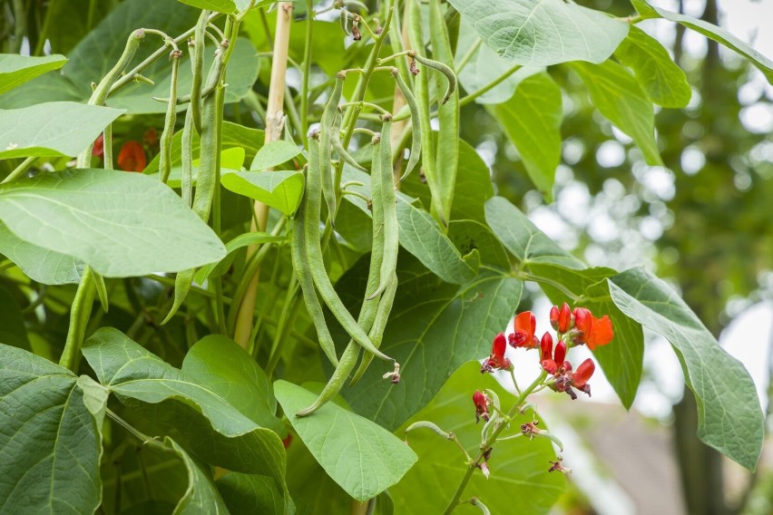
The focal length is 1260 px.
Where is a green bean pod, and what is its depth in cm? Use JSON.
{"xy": [318, 253], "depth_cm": 102.9}
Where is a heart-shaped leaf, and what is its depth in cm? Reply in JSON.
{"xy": [347, 444], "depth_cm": 99.9}
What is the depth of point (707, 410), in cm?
110.7
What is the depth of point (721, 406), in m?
1.125
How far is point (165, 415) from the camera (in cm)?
100.1
